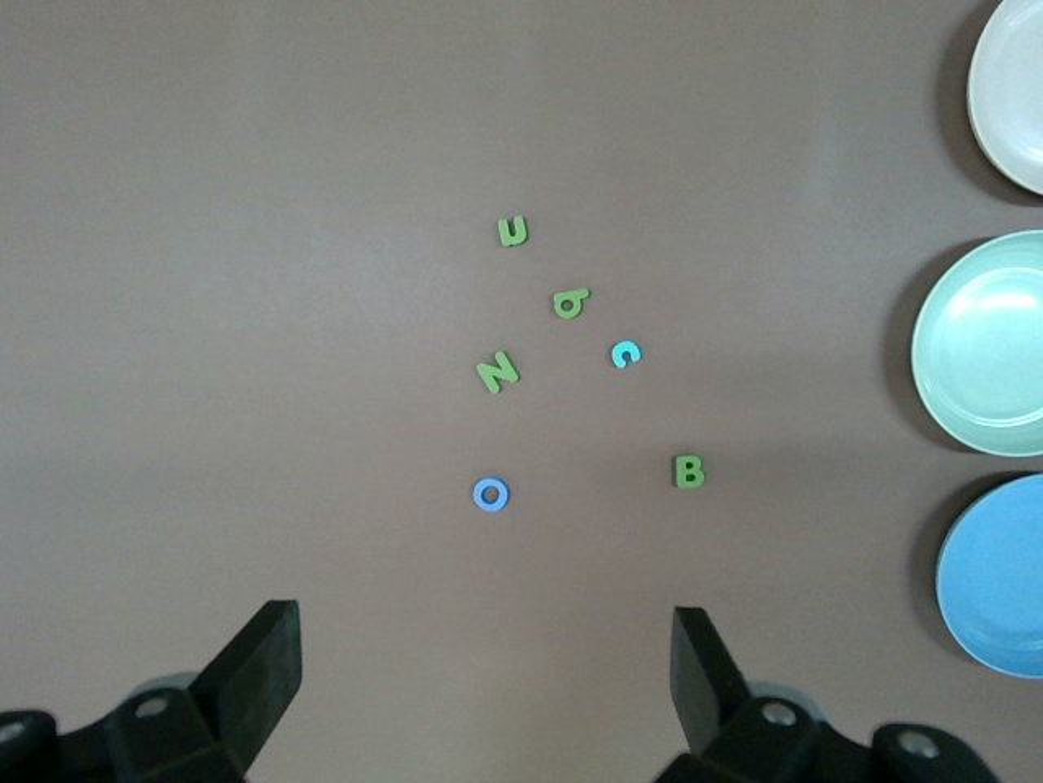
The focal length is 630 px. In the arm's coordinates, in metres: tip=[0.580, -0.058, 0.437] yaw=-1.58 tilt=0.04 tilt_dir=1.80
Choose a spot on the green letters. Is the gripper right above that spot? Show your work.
Green letters: pixel (499, 372)
Going straight down, the gripper lands at: (535, 419)
Gap right in the image ≈ -0.033 m
Gap up in the image ≈ 0.045 m
Image right, in the arm's axes = (cos(yaw), sin(yaw)) = (cos(-1.58), sin(-1.58)) = (-0.009, -1.000)
Image up, in the arm's axes = (-sin(yaw), cos(yaw)) = (1.000, -0.009)
Move = gap right × image right + gap up × image up = -0.033 × (-0.009, -1.000) + 0.045 × (1.000, -0.009) = (0.045, 0.033) m
Target = tip + move = (0.580, -0.058) + (0.045, 0.033) = (0.625, -0.025) m
Length of the move = √(0.045² + 0.033²) = 0.056 m
Lined up (within 0.02 m)? 0.056 ≥ 0.02, so no
